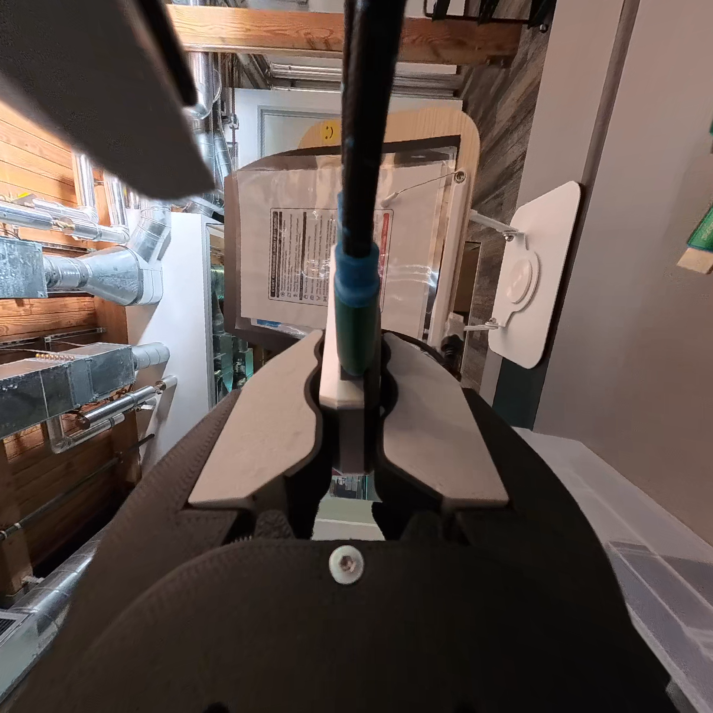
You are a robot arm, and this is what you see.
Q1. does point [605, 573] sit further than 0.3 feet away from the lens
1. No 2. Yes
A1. 1. No

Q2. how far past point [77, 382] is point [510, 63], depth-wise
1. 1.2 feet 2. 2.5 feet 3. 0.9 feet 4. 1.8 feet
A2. 1. 1.2 feet

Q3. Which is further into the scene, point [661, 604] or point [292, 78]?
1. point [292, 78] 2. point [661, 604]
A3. 1. point [292, 78]

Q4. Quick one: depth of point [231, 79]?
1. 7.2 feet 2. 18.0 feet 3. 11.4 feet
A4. 3. 11.4 feet

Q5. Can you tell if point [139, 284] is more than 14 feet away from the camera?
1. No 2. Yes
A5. 1. No

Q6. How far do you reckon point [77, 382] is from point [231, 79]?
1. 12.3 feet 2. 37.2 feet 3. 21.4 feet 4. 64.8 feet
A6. 1. 12.3 feet

